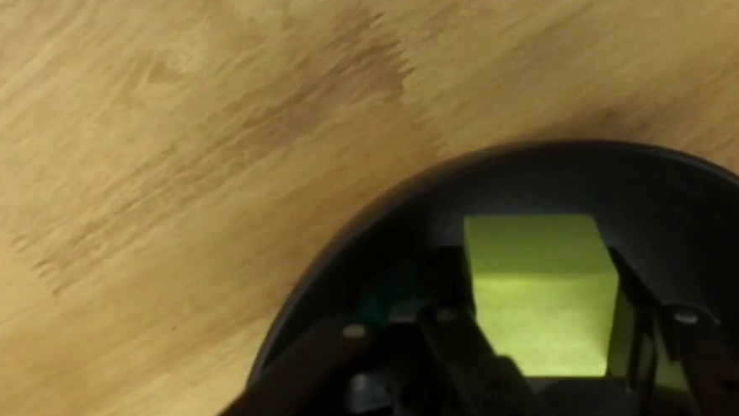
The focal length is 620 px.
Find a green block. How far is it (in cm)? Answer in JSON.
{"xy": [543, 272], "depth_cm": 13.6}
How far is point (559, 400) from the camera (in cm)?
21.1
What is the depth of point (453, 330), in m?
0.12
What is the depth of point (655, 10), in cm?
20.0
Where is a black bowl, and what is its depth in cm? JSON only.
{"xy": [719, 252], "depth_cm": 18.0}
